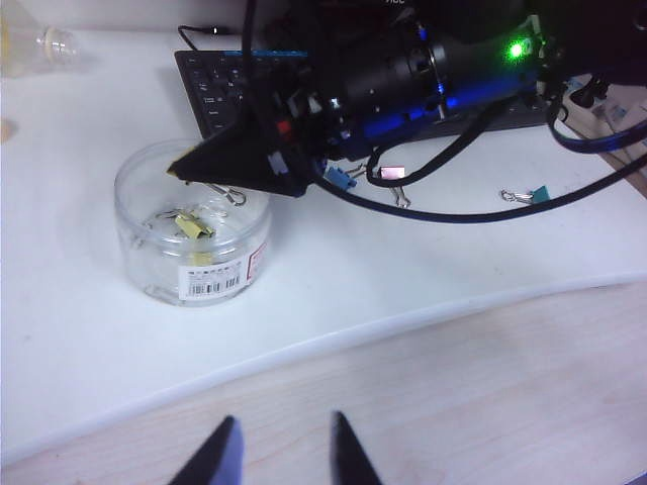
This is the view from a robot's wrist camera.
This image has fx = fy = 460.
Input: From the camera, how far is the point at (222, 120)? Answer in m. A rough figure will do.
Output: Roughly 0.42 m from the viewpoint.
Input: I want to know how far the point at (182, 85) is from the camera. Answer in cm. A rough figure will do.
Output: I'd estimate 49 cm.
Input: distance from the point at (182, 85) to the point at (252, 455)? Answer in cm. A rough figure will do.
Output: The distance is about 37 cm.
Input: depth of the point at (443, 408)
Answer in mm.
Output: The camera is 367 mm from the point at (443, 408).
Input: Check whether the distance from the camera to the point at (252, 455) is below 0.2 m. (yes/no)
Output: no
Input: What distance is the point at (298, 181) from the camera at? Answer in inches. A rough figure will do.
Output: Close to 10 in.
